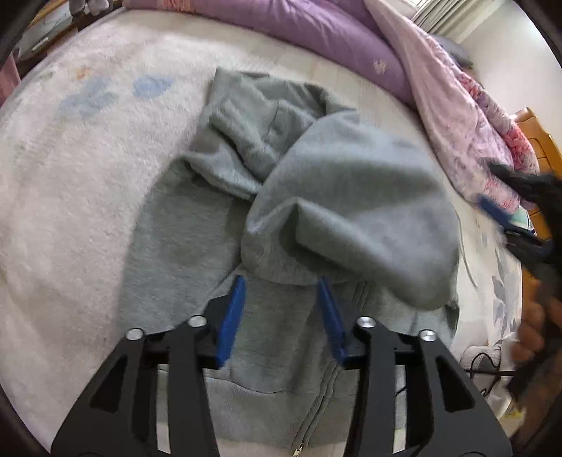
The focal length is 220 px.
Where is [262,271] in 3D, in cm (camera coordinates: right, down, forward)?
(-1.7, 3.8, 17.7)

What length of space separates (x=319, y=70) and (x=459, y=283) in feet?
1.645

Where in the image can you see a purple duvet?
(315, 32)

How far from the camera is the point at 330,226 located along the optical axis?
0.494 feet

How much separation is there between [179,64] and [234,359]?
379mm

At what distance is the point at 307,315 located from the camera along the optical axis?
0.621 feet

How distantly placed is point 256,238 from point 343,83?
368 millimetres

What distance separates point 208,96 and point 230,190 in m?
0.146

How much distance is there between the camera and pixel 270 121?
216mm

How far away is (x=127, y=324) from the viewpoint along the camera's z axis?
0.437ft

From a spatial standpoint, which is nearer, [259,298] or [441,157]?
[259,298]

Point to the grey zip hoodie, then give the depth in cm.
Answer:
[197, 225], 18.0 cm

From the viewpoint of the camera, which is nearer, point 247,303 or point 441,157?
point 247,303

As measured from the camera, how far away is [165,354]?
6.1cm

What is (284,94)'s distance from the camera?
0.249 meters

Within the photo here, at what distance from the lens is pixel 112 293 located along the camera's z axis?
135 millimetres

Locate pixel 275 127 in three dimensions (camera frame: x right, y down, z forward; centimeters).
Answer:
(-0.8, -10.8, 21.7)

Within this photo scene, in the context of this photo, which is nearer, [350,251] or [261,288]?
[350,251]

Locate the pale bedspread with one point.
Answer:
(70,168)

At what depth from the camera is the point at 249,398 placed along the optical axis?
0.492 feet
